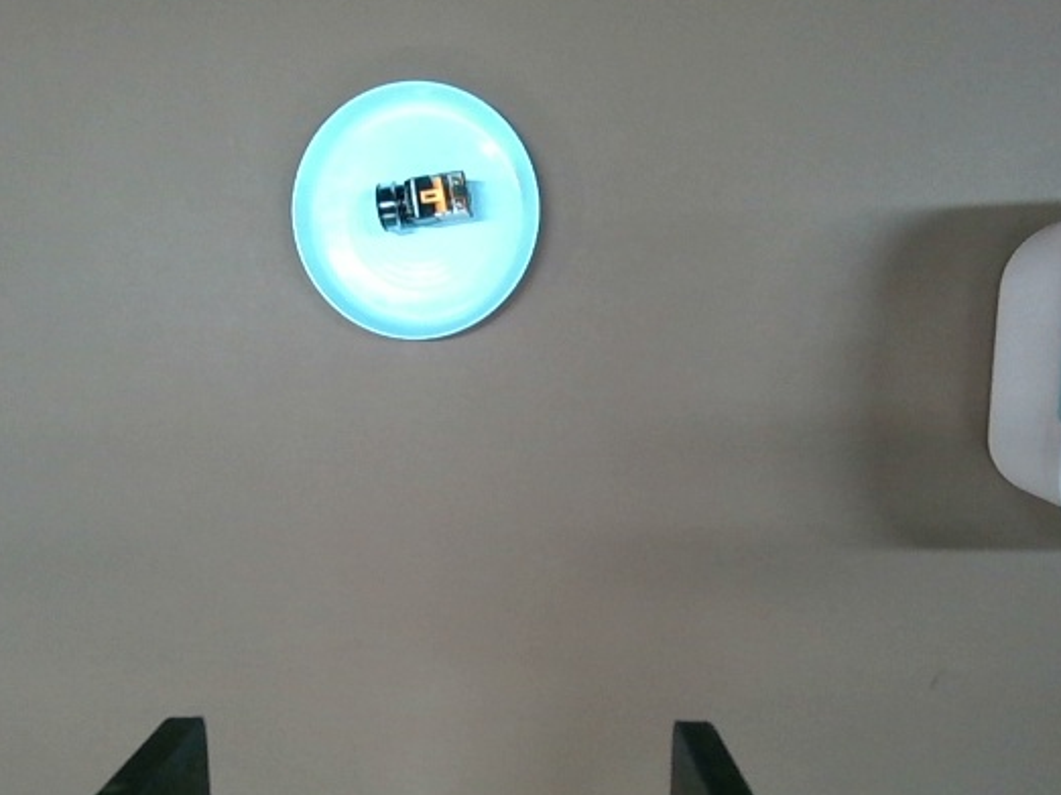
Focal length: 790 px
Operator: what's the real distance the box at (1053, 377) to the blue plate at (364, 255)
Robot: Approximately 48cm.
